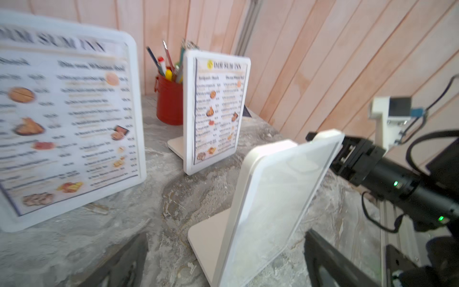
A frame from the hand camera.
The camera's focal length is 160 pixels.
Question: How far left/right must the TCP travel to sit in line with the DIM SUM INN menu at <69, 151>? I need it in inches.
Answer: Left 7.6 in.

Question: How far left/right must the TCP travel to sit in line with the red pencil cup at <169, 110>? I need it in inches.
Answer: Left 5.7 in.

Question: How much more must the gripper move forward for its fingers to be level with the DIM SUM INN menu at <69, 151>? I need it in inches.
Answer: 4.4 in.

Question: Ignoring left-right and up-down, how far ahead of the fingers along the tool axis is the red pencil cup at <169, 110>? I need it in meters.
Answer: 0.349 m.

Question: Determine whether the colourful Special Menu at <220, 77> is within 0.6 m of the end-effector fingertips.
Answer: Yes.

